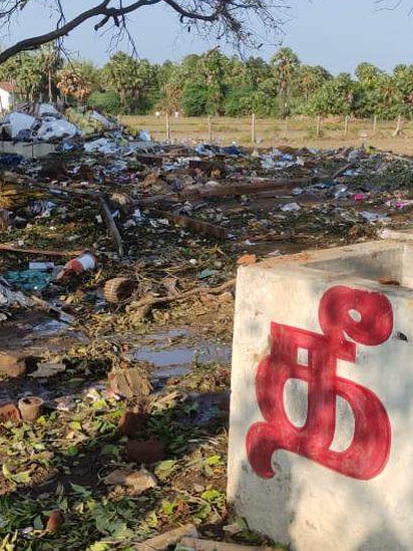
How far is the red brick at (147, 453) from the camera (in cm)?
345.3
